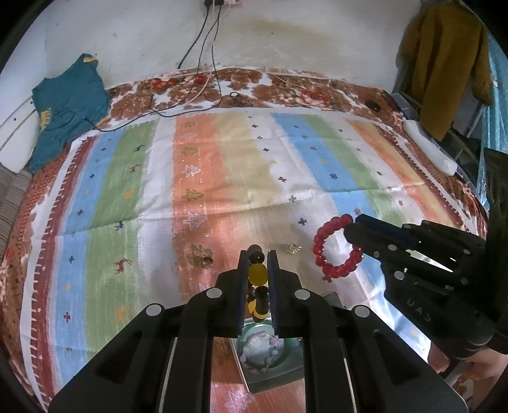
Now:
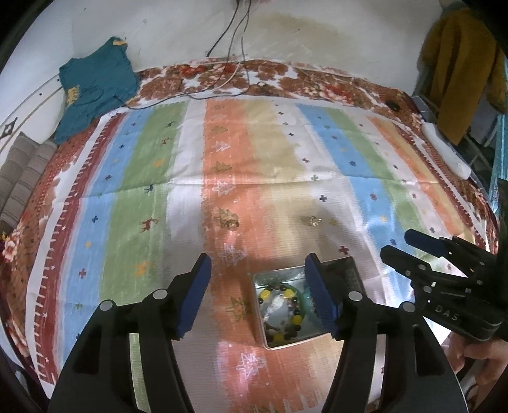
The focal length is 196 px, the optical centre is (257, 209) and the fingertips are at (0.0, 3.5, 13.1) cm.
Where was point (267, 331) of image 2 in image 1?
[248, 371]
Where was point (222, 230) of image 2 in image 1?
[196, 268]
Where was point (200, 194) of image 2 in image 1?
[171, 229]
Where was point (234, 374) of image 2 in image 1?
[224, 410]
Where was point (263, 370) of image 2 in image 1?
[252, 404]
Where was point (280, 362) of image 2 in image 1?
[268, 397]
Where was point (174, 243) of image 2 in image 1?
[149, 286]
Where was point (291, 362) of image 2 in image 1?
[279, 395]
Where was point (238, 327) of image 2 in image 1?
[223, 368]
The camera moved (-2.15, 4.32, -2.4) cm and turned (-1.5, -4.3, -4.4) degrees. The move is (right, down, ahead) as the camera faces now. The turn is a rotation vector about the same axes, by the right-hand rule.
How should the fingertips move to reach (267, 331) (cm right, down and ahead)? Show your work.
Match in image 1: (248, 371)
Lens distortion: too large to triangulate
Depth ~ 22.1 cm
Right of the camera ~ 1.3 cm
Down from the camera ~ 16.0 cm
Offset = (right, down, depth) - fingertips = (1.3, 16.0, 22.1) - (0.0, 3.5, 13.1) = (1.3, 12.5, 9.0) cm
Between the fingers? no
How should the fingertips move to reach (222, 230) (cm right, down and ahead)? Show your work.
Match in image 1: (196, 268)
Lens distortion: too large to triangulate
Depth ~ 30.9 cm
Right of the camera = (x - centre x) * depth / focal length = (222 - 257) * 30.9 / 196 = -5.5 cm
Down from the camera = (y - centre y) * depth / focal length = (230 - 209) * 30.9 / 196 = 3.3 cm
Offset = (right, down, depth) - fingertips = (-5.5, 3.3, 30.9) - (0.0, 3.5, 13.1) = (-5.5, -0.2, 17.8) cm
Between the fingers? no
